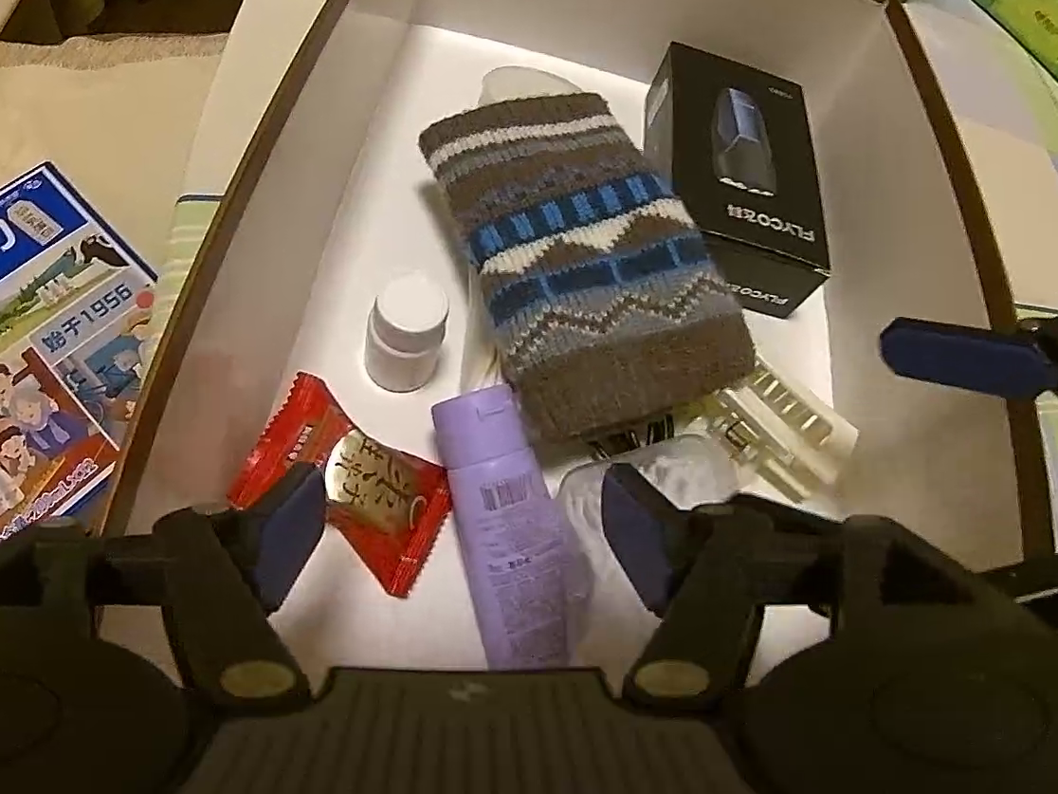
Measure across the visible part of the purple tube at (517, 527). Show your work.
True size ≈ 3.4 cm
Edges: (460, 540), (562, 518)
Size in pixels = √((562 - 460)² + (540 - 518)²) = 104 px
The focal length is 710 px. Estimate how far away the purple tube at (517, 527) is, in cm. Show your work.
Distance = focal length · true size / size in pixels = 710 · 3.4 / 104 = 23.2 cm
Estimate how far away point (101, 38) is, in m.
0.707
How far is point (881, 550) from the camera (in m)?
0.079
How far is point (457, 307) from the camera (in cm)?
28.9
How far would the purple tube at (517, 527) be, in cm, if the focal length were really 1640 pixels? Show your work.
Distance = focal length · true size / size in pixels = 1640 · 3.4 / 104 = 53.6 cm
